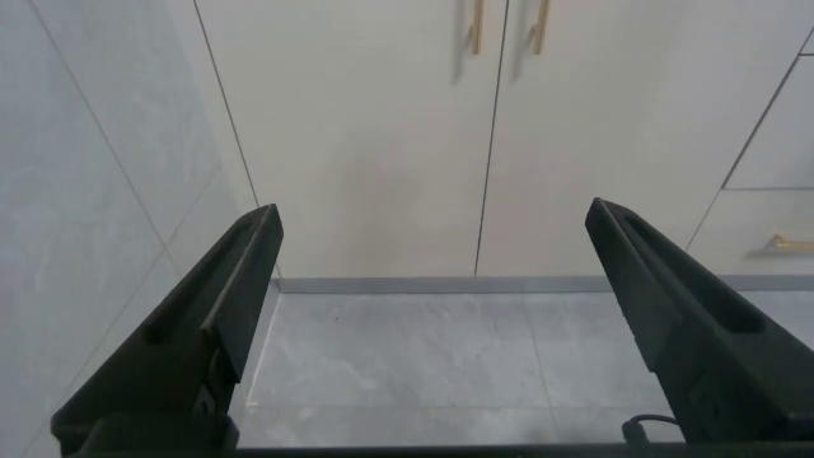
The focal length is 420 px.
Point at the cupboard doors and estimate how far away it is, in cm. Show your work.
Location: (380, 127)
Edge pixels: (241, 138), (489, 138)
Size in the image = 489 - 241 = 248 px
True size ≈ 36.5 cm
Depth = focal length × true size / size in the image = 420 × 36.5 / 248 = 61.8 cm
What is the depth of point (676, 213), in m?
0.708
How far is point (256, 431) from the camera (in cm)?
71.7
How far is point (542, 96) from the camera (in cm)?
56.8
